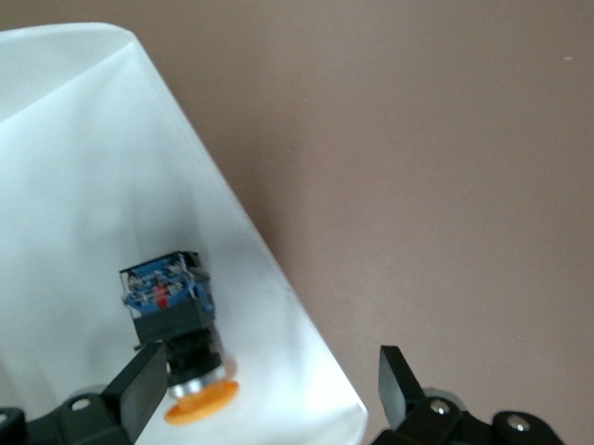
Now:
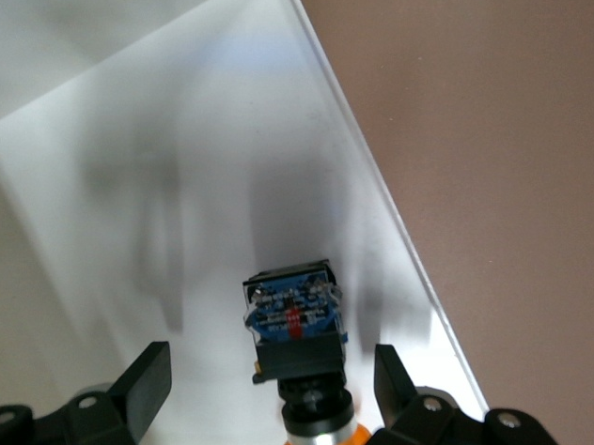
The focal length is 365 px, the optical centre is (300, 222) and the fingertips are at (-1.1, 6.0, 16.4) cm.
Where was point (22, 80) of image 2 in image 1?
out of view
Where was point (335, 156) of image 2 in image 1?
[193, 173]
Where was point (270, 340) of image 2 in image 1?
[143, 313]
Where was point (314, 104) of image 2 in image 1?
[173, 138]
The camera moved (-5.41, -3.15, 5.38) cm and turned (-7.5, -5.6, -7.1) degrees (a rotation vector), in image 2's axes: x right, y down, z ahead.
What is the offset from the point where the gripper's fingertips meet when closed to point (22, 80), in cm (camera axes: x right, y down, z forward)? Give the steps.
Same point in image 1: out of view, so can't triangulate
Depth by eye ≈ 17.2 cm
Right of the camera ≈ -13.3 cm
Down from the camera ≈ -6.8 cm
Offset = (right, down, depth) - fingertips = (-13.3, -6.8, 17.2) - (-1.1, 6.0, 16.4) = (-12.2, -12.8, 0.8) cm
Between the fingers? no
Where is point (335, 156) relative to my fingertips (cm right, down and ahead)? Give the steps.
Same point in image 1: (193, 173)
Lens distortion: small
With the camera's turn undone = (193, 173) rotated by (7.5, 5.6, 7.1) degrees = (238, 114)
Disparity in x = 238 - 335 = -97 px
Pixels from centre = 238 - 300 = -62 px
Depth = (focal length × move right - pixels from centre × move ahead) / disparity = (365 × (-5.41) - (-62) × 5.38) / (-97) = (-1974.65 - (-333.56)) / (-97) = -1641.09 / (-97) = 16.9 cm
Right of the camera = (x - centre x) × depth / focal length = (335 - 300) × 16.9 / 365 = 1.6 cm
Down from the camera = (y - centre y) × depth / focal length = (156 - 222) × 16.9 / 365 = -3.1 cm
Offset = (right, down, depth) - fingertips = (1.6, -3.1, 16.9) - (-1.1, 6.0, 16.4) = (2.7, -9.1, 0.5) cm
Between the fingers? no
